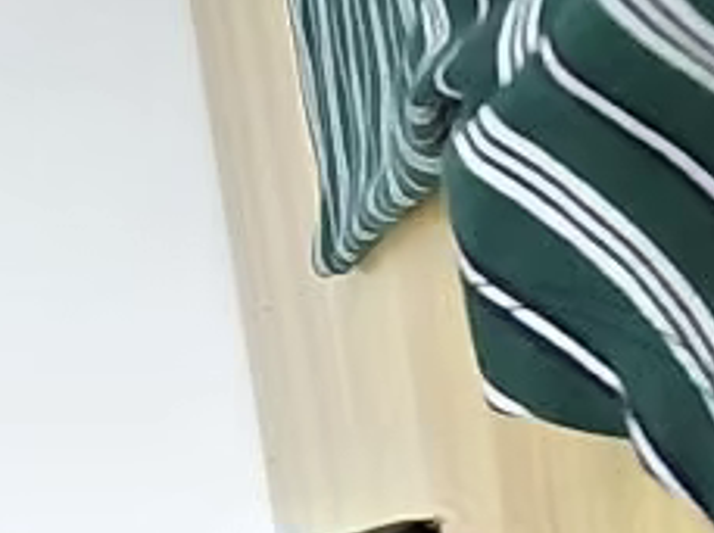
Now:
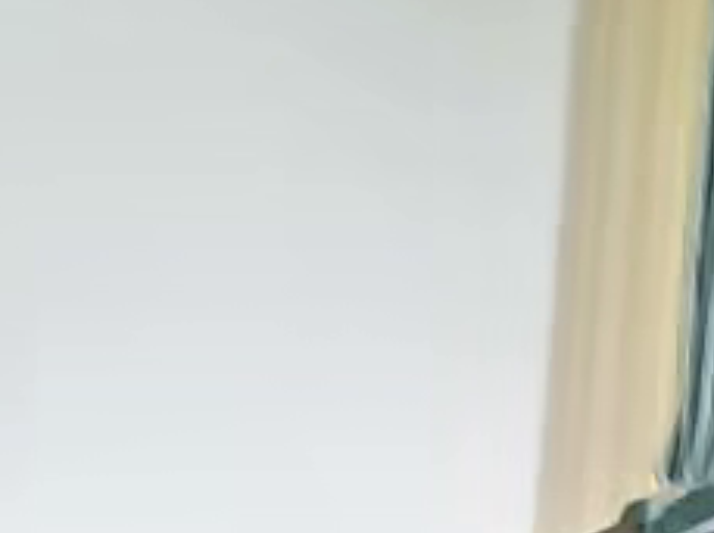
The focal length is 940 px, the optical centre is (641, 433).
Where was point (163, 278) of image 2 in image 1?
out of view
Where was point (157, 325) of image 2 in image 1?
out of view
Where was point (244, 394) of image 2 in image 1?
out of view
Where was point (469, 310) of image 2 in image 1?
[91, 195]
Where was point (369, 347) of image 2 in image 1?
out of view
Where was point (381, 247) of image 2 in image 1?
out of view
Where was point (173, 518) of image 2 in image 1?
out of view
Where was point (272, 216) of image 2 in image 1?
out of view
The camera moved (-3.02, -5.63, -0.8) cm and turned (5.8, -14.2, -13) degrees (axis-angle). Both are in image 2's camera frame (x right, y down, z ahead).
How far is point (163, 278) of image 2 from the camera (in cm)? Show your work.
In image 1: out of view, so can't triangulate
Depth by eye ≈ 65.8 cm
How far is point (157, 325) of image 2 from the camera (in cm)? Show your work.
In image 1: out of view, so can't triangulate
Depth by eye ≈ 65.7 cm
